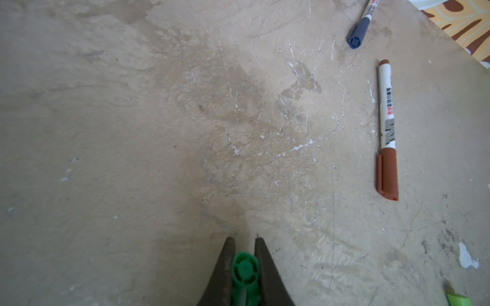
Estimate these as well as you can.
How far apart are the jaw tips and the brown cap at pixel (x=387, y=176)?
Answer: 13.5 cm
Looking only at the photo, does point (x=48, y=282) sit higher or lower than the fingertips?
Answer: lower
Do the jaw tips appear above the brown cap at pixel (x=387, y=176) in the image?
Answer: no
